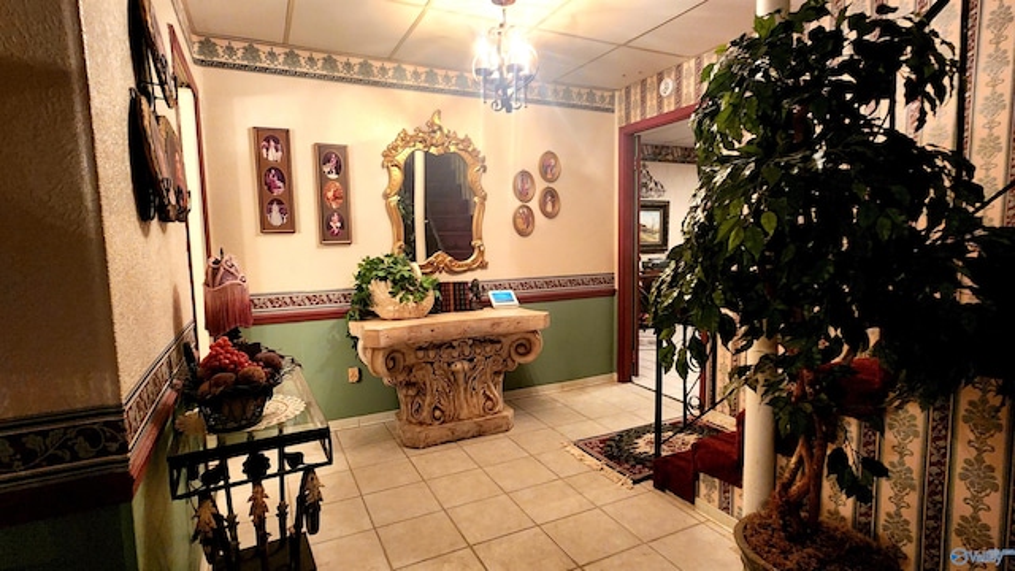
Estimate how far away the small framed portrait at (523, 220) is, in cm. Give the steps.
Opposite edges: (524, 204), (524, 237)
True size ~ 29.4 cm
Size in the image = 237 - 204 = 33 px
Focal length ~ 480 px
Depth = focal length * true size / size in the image = 480 * 29.4 / 33 = 427.6 cm
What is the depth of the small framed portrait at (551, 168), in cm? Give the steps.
Opposite edges: (549, 150), (549, 183)
True size ~ 29.5 cm
Size in the image = 183 - 150 = 33 px
Depth = focal length * true size / size in the image = 480 * 29.5 / 33 = 429.1 cm
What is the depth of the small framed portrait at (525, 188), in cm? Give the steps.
Opposite edges: (524, 169), (524, 203)
True size ~ 29.5 cm
Size in the image = 203 - 169 = 34 px
Depth = focal length * true size / size in the image = 480 * 29.5 / 34 = 416.5 cm
